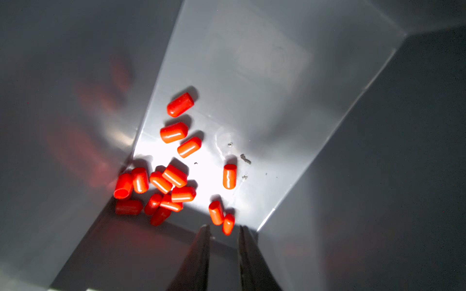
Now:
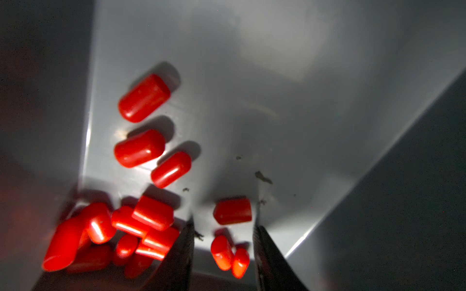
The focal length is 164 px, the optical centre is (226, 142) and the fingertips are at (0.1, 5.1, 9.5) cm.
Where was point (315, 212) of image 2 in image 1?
[281, 188]
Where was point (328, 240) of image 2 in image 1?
[290, 215]
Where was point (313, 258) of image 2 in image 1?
[280, 229]
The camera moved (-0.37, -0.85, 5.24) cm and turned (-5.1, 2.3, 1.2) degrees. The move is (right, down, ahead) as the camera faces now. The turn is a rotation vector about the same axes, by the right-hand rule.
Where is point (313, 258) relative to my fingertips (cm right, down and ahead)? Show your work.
Match in image 1: (280, 229)
Lens distortion: small
Corrected for the turn = (280, 229) rotated by (5.1, -2.3, -1.2) degrees = (272, 209)
Parallax in y = 209 − 258 = -49 px
Pixels from centre = 209 − 142 = 67 px
Depth = (focal length × move down − pixels from centre × move ahead) ÷ parallax = (164 × (-0.85) − 67 × 5.24) ÷ (-49) = (-139.4 − 351.08) ÷ (-49) = -490.48 ÷ (-49) = 10.0 cm
Right of the camera ≈ 5.4 cm
Down from the camera ≈ 6.6 cm
From the fingertips = (right, down, depth) − fingertips = (5.4, 6.6, 10.0) − (0.1, 5.1, 9.5) = (5.3, 1.5, 0.5) cm
If I closed now, would that point be between the fingertips? no
